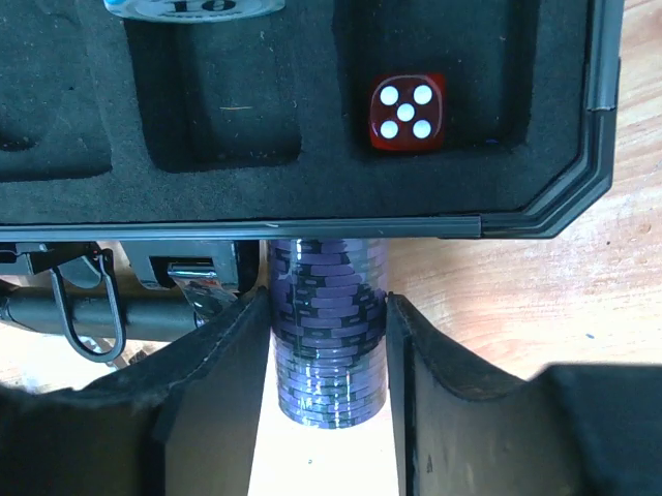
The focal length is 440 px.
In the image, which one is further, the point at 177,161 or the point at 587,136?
the point at 177,161

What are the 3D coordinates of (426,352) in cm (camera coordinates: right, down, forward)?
(1.9, 2.1, 8.9)

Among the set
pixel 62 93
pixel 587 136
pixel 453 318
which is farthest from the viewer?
pixel 453 318

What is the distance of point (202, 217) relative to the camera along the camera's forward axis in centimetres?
11.5

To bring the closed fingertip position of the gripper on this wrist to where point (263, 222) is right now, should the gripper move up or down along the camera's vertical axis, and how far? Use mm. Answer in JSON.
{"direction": "up", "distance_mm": 24}

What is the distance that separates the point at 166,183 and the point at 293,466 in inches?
5.87

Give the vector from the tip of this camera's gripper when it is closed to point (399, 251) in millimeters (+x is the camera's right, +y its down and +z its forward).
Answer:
(26, -16, 11)

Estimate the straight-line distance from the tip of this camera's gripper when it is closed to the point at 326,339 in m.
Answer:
0.018

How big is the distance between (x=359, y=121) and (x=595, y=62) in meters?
0.051

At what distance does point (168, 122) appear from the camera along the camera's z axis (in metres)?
0.119

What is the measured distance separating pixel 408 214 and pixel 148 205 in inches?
2.67

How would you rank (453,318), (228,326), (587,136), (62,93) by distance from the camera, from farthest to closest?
(453,318)
(62,93)
(228,326)
(587,136)

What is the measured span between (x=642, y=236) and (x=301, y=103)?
0.116 meters

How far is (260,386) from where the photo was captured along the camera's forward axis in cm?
12.7

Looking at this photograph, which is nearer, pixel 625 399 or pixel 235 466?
pixel 625 399

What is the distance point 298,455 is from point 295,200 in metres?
0.141

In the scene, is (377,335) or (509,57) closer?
(509,57)

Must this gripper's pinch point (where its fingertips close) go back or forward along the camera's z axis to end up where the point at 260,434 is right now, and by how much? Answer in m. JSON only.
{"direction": "forward", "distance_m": 0.053}

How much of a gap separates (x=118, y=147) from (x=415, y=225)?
3.10 inches

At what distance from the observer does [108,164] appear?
0.130m

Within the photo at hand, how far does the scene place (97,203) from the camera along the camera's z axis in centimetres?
12.2

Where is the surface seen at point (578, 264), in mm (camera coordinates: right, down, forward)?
(83, 5, 145)

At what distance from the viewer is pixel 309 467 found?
0.662ft

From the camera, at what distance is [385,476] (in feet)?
0.632

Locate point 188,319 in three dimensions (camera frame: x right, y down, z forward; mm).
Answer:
(-52, 26, 165)

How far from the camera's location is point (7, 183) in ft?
0.421

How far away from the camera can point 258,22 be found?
0.382ft
